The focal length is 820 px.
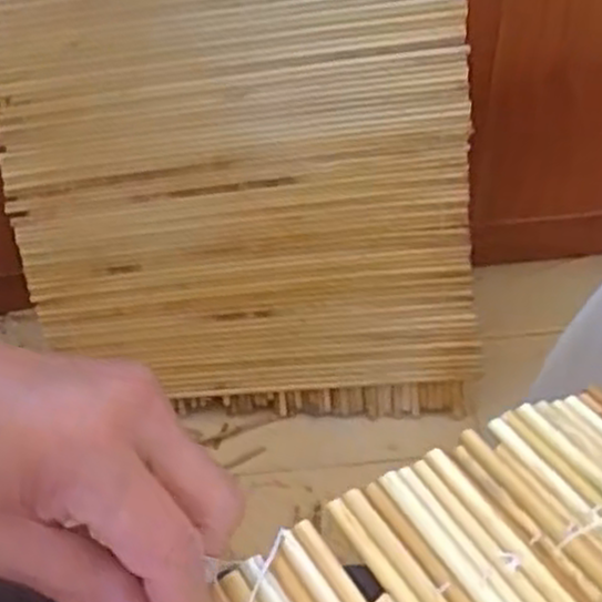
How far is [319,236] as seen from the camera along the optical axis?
82.0 cm

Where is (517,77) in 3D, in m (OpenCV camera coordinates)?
(0.225, -0.237, 0.857)

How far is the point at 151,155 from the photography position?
0.769 metres

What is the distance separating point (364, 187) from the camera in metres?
0.802

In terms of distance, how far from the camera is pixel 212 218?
0.804 metres

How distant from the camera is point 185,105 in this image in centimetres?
74.9

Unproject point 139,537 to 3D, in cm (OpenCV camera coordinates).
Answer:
(-4.6, 6.5, 23.4)

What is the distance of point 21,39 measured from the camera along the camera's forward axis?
69.9cm

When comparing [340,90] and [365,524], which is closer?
[365,524]

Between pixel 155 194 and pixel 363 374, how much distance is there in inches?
11.37

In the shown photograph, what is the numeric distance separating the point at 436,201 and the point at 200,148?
23.6 centimetres

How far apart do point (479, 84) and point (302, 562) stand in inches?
26.70

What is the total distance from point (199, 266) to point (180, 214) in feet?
0.190

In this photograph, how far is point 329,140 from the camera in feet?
2.559

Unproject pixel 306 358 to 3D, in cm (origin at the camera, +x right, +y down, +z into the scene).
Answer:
(0.4, 5.7, 86.9)

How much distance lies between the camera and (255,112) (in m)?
0.759

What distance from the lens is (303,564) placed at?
28.7cm

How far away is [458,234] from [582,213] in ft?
0.803

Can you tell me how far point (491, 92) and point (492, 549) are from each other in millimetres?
668
